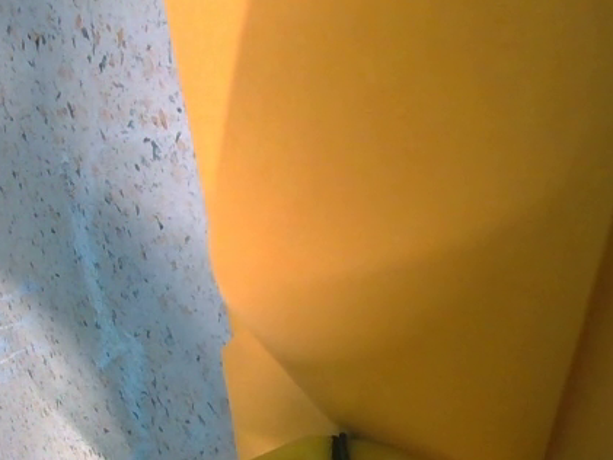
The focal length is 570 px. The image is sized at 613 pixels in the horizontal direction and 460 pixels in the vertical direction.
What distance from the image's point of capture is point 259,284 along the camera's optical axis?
0.09m

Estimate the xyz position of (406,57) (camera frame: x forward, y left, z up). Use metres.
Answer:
(0.064, -0.011, 0.019)

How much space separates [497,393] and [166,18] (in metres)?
0.08

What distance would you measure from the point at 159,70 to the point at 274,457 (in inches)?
2.68

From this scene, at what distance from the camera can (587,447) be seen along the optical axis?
6.0 centimetres

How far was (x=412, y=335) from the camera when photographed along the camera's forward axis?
0.07 metres

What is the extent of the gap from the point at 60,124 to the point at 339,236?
0.307ft

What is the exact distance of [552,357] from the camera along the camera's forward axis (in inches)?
2.38

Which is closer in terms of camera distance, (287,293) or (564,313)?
(564,313)

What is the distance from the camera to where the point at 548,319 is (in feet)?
0.20

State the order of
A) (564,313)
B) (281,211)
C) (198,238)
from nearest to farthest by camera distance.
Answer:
(564,313) < (281,211) < (198,238)

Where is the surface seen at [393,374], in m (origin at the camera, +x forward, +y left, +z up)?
(0.078, -0.012, -0.020)

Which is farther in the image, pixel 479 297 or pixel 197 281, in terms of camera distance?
pixel 197 281

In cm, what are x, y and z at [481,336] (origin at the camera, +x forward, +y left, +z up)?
(6.6, -2.1, -1.3)

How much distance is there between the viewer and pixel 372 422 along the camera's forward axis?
0.08 m

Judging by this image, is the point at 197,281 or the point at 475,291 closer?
the point at 475,291

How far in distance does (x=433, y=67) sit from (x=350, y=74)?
0.01m

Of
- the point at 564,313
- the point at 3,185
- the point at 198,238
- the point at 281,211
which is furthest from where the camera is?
the point at 3,185

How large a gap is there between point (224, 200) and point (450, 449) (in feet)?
0.17

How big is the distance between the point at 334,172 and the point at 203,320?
5.3 cm

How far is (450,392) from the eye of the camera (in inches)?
2.82

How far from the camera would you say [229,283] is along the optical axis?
0.10 metres

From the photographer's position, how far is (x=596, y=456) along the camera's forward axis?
0.06m
